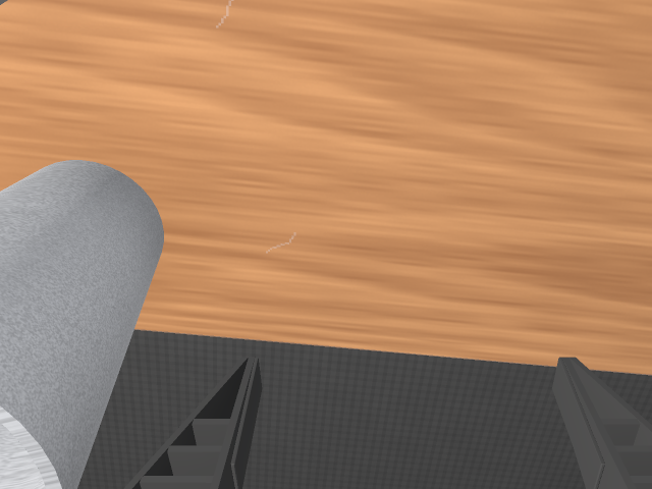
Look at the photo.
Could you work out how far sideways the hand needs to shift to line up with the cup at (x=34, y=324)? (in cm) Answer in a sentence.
With respect to the gripper tips, the lateral displacement of the cup at (x=34, y=324) is 8 cm to the left.
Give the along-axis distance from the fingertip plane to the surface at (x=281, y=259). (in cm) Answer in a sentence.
In the pointing direction, the distance still to close between the jaws and the surface at (x=281, y=259) is 7 cm.
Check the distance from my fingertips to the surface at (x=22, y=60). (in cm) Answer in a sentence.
The surface at (x=22, y=60) is located 14 cm from the end effector's fingertips.
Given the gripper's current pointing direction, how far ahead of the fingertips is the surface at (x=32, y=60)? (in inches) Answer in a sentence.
The along-axis distance from the fingertips to the surface at (x=32, y=60) works out to 3 in.
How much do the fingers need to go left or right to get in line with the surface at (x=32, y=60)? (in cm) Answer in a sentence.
Measured left/right from the fingertips, the surface at (x=32, y=60) sits 11 cm to the left.
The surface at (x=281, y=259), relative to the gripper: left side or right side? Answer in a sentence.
In this image, the surface at (x=281, y=259) sits on the gripper's left.
